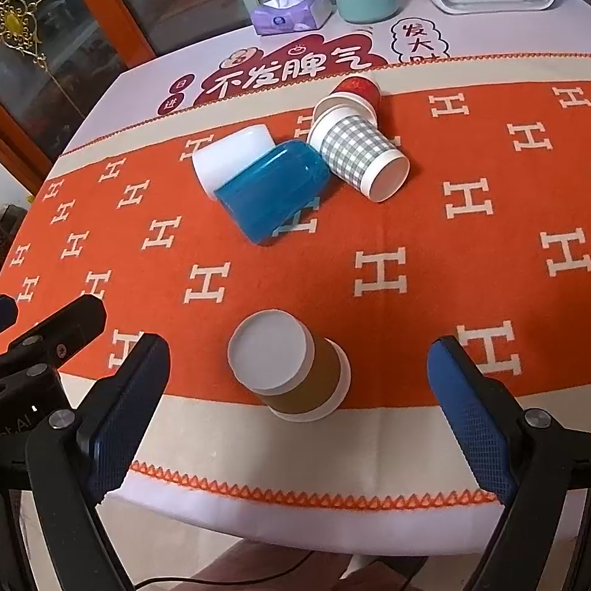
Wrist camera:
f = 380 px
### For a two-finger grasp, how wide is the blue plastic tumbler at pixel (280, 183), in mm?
66

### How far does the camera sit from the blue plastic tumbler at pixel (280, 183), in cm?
36.6

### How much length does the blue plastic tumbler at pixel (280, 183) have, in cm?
10.8

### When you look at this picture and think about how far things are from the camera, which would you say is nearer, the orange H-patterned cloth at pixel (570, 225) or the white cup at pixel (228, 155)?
orange H-patterned cloth

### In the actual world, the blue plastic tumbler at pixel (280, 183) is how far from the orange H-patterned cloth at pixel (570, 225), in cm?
29.1

